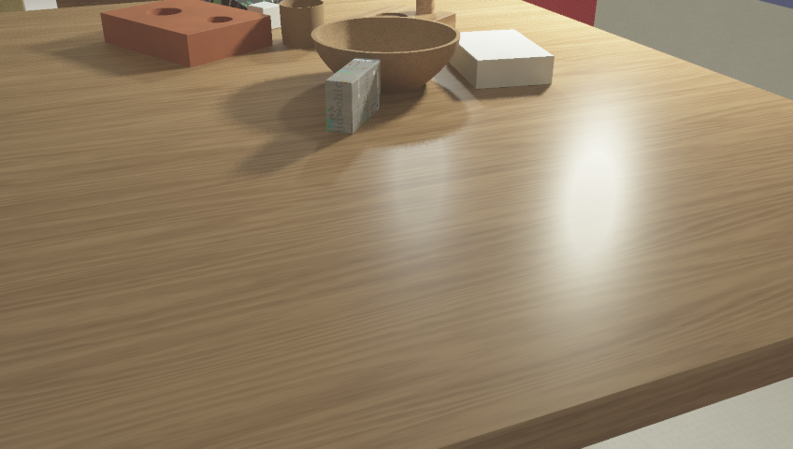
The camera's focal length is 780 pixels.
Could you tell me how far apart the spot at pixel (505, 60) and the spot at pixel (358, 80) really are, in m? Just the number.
0.19

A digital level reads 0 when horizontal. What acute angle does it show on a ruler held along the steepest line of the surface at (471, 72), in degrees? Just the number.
90

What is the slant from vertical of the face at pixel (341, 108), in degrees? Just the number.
0

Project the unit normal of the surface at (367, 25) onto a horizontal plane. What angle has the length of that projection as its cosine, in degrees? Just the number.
18

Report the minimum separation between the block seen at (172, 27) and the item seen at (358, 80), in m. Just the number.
0.22

